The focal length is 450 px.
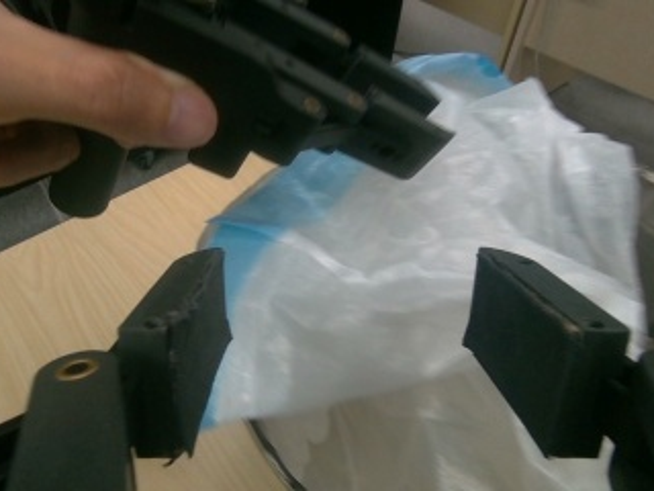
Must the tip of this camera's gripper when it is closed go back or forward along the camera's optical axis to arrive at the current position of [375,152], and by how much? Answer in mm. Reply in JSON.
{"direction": "forward", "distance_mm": 45}

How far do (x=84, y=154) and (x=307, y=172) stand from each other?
90 millimetres

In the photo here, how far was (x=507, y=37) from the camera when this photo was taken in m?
1.465

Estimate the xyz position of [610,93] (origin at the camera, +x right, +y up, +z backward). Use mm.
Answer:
(1177, 635, -1891)

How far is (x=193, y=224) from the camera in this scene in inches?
20.45

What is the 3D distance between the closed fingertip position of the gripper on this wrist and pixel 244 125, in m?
0.051

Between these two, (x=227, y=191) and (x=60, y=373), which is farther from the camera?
(x=227, y=191)

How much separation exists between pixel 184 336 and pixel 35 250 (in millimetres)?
524

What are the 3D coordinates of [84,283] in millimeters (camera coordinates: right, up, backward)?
(-260, -41, -464)

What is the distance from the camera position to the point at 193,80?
0.383 feet

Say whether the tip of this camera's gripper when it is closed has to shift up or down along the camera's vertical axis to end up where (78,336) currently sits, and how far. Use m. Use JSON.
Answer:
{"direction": "down", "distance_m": 0.083}

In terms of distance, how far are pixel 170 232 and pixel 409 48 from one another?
1875 millimetres

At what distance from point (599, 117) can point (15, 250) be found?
6.527ft

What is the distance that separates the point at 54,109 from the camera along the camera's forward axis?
107 mm

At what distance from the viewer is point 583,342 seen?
0.235 ft

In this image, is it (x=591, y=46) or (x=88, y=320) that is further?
(x=591, y=46)

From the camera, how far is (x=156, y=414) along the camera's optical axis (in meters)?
0.067

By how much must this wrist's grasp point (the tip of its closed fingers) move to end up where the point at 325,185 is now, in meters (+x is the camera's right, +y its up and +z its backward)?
(-0.005, 0.034, -0.090)

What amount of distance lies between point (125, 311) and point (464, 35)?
217.0cm

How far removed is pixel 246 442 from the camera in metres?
0.365

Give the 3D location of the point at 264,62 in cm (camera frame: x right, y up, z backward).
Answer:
(-1.7, 4.8, -11.7)

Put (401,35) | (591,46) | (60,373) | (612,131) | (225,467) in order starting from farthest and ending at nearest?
(401,35), (612,131), (591,46), (225,467), (60,373)

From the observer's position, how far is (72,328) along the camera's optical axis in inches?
16.93

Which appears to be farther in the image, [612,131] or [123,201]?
[612,131]

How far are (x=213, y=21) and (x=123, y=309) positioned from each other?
0.395 m

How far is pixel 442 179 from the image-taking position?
21.4cm

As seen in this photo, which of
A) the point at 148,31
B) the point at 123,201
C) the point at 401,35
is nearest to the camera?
the point at 148,31
